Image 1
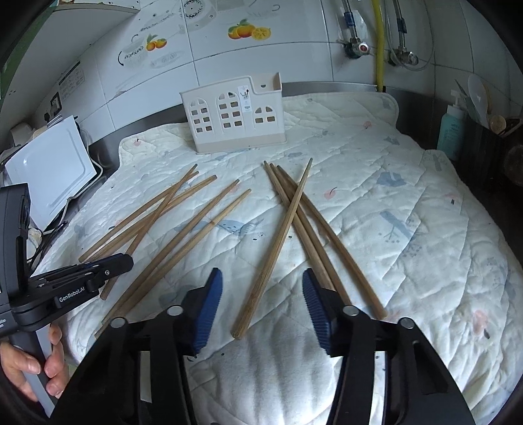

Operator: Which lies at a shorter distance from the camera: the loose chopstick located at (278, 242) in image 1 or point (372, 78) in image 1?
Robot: loose chopstick located at (278, 242) in image 1
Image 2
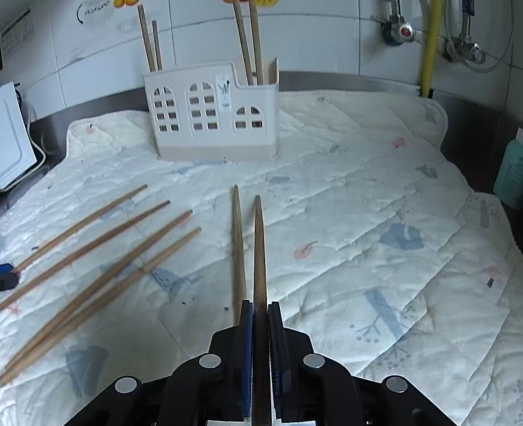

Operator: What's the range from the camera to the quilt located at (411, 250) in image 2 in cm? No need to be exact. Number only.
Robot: 21
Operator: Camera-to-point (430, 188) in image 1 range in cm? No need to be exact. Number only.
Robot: 20
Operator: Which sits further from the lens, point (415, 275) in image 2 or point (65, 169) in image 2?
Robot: point (65, 169) in image 2
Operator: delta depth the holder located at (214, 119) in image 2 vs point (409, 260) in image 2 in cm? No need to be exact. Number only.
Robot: 15
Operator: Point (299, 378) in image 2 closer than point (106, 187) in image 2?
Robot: Yes.
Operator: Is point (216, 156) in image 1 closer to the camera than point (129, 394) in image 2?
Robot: No.
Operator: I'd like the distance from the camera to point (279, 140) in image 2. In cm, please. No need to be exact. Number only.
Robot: 44
